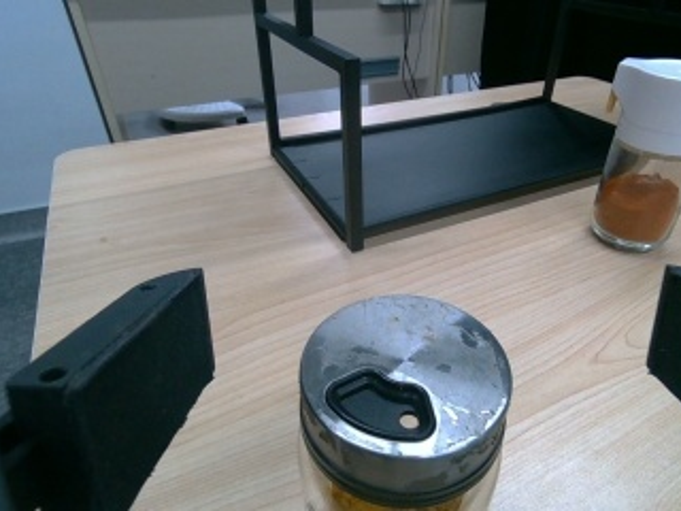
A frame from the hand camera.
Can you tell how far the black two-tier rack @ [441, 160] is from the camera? 19.0 inches
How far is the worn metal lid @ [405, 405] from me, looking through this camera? 4.8 inches
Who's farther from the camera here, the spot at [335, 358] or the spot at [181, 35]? the spot at [181, 35]
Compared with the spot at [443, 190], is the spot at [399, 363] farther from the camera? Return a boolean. false
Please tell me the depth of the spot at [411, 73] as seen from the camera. 73.8 inches
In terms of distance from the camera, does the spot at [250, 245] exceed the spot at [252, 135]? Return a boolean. false
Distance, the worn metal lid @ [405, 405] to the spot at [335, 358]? 1.0 inches
